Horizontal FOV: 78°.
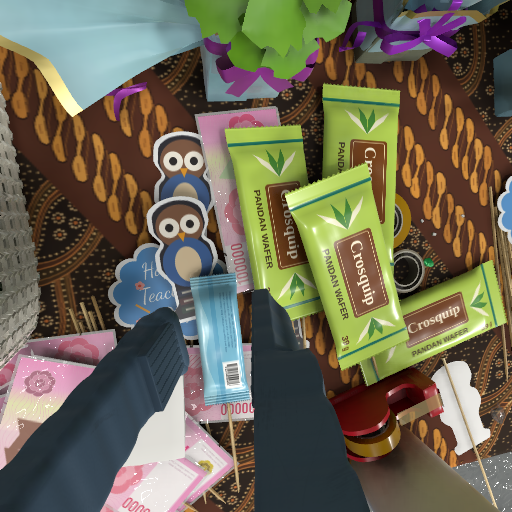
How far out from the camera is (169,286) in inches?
10.01

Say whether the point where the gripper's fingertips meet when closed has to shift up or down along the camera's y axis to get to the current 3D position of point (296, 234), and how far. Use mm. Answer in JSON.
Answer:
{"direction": "up", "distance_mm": 54}

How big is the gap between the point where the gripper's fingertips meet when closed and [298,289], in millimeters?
75

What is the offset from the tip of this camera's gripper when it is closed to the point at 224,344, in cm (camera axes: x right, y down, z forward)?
(-2.5, 3.2, 5.8)

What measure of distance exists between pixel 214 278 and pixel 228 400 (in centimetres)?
9.9

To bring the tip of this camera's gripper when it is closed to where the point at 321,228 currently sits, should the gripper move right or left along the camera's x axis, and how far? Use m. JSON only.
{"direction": "right", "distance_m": 0.047}

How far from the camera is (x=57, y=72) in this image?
0.456 feet

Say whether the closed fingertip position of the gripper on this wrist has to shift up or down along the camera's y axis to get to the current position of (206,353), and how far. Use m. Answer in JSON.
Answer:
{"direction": "down", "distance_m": 0.039}

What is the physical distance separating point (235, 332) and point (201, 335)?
0.087 feet

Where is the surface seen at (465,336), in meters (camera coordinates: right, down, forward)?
(0.197, 0.076, 0.298)

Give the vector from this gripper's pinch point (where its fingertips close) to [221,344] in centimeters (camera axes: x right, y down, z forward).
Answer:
(-2.7, 3.2, 5.8)

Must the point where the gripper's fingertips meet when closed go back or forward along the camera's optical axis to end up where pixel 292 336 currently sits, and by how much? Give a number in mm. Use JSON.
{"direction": "back", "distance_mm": 42}

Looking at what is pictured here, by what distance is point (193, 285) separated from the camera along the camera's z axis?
0.250 m

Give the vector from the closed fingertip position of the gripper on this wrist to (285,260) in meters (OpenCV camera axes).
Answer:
(0.023, -0.034, 0.060)

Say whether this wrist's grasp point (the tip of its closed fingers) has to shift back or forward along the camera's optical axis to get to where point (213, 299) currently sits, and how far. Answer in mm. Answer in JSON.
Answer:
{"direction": "forward", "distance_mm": 56}

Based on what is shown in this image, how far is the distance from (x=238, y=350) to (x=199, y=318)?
0.130 ft

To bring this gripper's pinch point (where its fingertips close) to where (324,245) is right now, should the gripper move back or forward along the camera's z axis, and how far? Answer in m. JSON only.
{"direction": "forward", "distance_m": 0.043}

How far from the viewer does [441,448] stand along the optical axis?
32.0cm

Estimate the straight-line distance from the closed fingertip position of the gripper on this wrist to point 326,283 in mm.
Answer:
76

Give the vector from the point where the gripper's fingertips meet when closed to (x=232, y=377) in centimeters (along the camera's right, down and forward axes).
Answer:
(-1.8, 5.9, 6.0)
